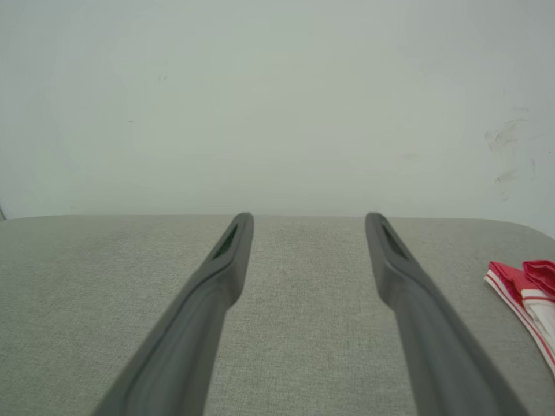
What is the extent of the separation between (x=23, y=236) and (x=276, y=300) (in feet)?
1.635

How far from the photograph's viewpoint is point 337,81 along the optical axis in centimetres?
56.2

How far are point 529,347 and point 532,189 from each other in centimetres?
49.1

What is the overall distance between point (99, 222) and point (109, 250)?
158 mm

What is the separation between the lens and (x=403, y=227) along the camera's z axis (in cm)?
43.3

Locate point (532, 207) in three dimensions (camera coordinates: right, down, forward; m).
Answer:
(0.563, 0.000, 0.563)

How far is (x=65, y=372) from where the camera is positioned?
25.2cm

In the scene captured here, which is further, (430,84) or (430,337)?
(430,84)

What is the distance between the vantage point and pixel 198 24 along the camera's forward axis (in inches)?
22.99

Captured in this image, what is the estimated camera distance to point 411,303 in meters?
0.070

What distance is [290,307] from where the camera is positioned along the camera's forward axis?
0.946 feet

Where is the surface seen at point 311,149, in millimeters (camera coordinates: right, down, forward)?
(76, -131, 630)

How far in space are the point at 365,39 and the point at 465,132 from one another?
275 millimetres

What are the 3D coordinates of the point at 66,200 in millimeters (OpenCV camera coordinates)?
(-600, -23, 854)

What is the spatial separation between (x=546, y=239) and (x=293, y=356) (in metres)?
0.427

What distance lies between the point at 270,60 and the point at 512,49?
0.461m

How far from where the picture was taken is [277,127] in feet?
2.060

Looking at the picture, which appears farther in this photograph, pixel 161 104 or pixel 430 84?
pixel 161 104

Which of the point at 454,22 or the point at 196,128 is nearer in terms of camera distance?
the point at 454,22

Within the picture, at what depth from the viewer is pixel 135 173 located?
0.760 metres

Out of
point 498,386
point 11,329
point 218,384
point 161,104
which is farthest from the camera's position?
point 161,104

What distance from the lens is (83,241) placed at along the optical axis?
18.71 inches

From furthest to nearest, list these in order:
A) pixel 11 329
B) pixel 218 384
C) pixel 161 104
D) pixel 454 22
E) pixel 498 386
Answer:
pixel 161 104, pixel 454 22, pixel 11 329, pixel 218 384, pixel 498 386
